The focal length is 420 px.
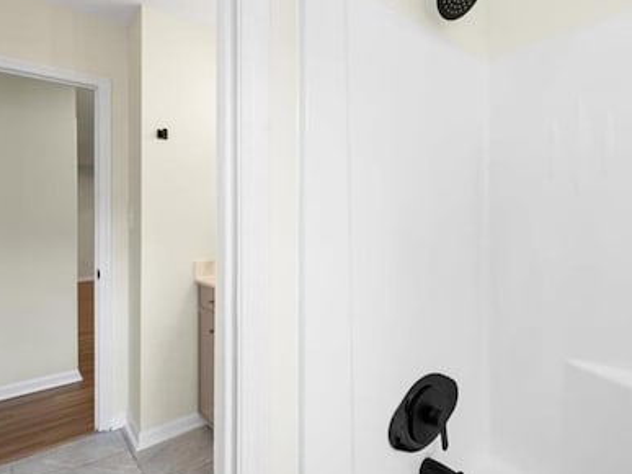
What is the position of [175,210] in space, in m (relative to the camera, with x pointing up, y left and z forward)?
(0.17, 0.79, 2.61)

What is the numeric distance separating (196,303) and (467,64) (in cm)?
211

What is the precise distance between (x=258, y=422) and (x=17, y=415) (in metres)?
2.83

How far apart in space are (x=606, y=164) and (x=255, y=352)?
1060 mm

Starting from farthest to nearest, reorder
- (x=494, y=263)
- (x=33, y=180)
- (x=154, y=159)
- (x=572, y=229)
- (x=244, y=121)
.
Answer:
(x=33, y=180), (x=154, y=159), (x=494, y=263), (x=572, y=229), (x=244, y=121)

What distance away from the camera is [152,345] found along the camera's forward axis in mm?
2587

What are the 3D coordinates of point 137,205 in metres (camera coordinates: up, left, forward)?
(0.19, 0.98, 2.57)

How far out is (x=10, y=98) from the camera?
3204 millimetres

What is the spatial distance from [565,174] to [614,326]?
1.52 feet

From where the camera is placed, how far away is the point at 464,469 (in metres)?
1.36

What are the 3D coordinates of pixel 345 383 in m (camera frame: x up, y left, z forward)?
(-0.36, -0.08, 1.07)

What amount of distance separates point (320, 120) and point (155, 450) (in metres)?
2.29

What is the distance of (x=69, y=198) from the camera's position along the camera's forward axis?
11.7ft

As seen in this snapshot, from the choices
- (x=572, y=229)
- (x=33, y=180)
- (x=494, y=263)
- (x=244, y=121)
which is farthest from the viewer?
(x=33, y=180)

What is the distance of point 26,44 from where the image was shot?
2523 mm

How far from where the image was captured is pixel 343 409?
1.06 metres

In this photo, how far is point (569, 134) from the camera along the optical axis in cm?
114

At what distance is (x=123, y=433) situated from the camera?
275cm

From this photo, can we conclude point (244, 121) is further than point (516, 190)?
No

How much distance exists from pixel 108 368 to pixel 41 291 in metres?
1.11

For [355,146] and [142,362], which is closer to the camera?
[355,146]

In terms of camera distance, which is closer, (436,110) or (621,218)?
(621,218)

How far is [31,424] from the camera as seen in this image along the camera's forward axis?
2.94m
